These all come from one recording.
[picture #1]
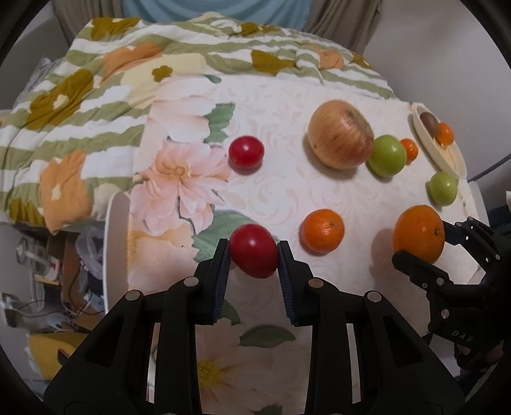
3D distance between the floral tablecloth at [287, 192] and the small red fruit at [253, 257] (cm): 9
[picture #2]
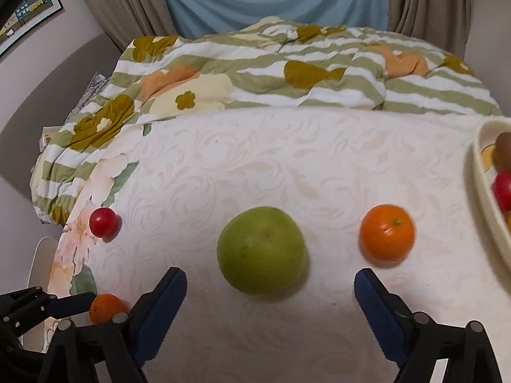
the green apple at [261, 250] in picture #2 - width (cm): 5
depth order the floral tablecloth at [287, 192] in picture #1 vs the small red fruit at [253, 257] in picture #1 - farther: floral tablecloth
